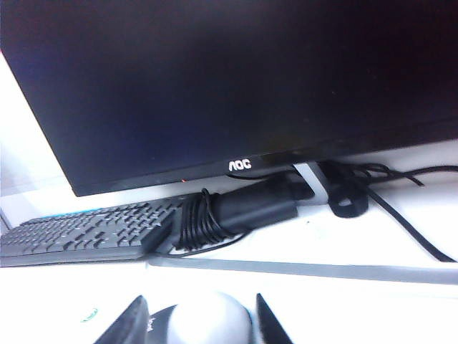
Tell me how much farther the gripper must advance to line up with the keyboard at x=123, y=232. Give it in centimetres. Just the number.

25.1

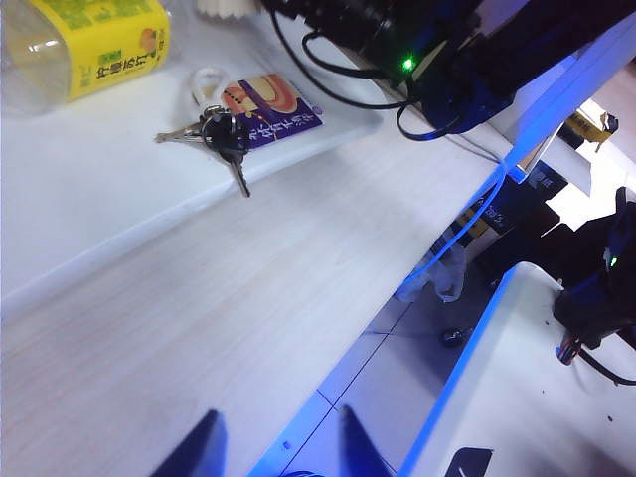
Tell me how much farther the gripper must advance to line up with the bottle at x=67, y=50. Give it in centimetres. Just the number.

22.3

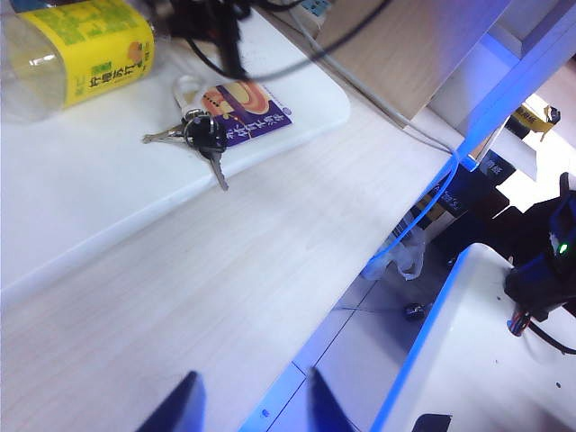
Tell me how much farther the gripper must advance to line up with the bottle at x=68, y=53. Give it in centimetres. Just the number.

22.7

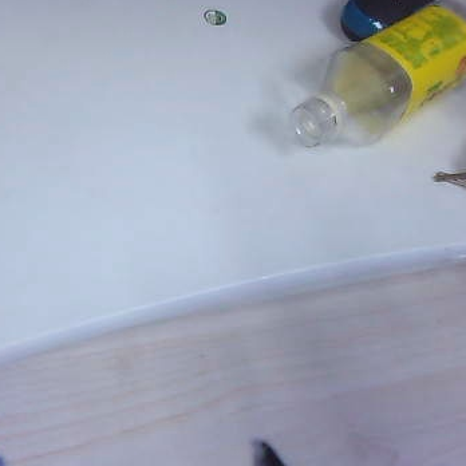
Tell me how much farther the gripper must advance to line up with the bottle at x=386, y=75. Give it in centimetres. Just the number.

32.5

